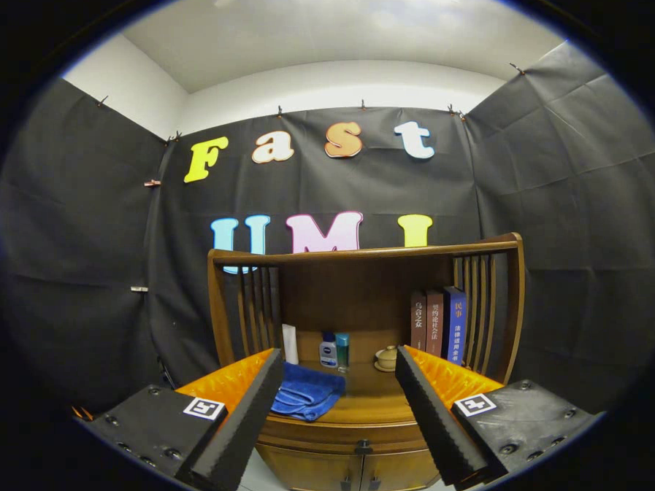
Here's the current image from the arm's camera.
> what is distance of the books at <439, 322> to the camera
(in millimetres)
494
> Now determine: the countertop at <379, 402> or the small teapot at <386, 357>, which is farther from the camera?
small teapot
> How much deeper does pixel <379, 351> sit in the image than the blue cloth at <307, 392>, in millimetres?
221
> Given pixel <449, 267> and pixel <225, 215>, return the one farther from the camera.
pixel <225, 215>
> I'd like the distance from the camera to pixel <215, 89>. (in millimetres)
1626
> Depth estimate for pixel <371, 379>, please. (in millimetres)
540
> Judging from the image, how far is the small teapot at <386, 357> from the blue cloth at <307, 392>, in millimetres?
260
